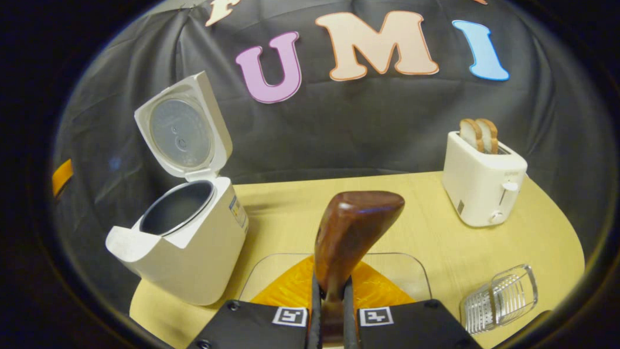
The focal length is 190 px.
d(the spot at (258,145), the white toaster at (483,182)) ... 29 inches
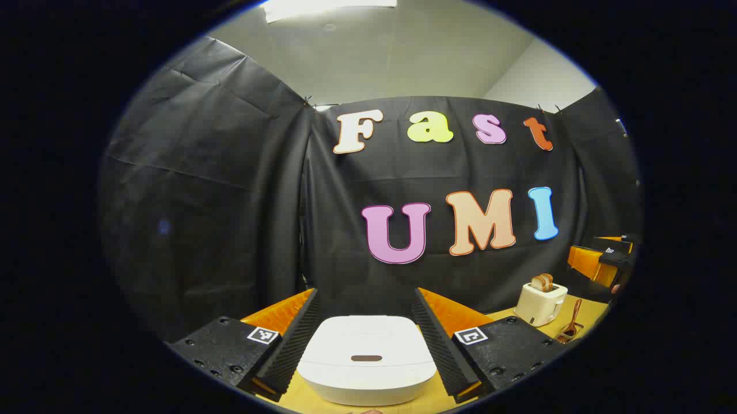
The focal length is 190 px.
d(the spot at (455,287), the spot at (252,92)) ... 49 inches
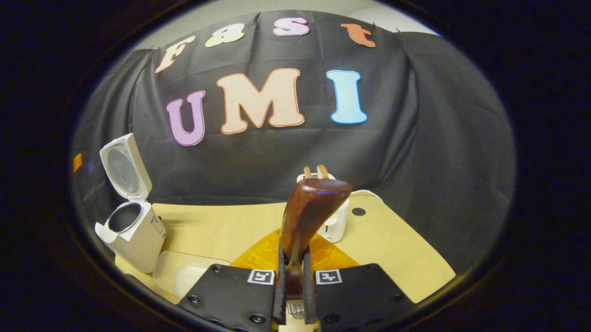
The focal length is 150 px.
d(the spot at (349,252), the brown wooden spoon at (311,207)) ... 15 inches
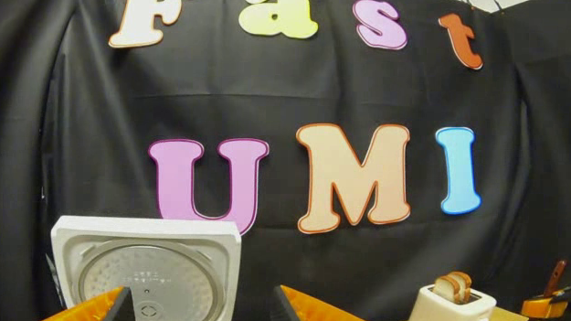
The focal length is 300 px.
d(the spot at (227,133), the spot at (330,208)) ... 13 inches
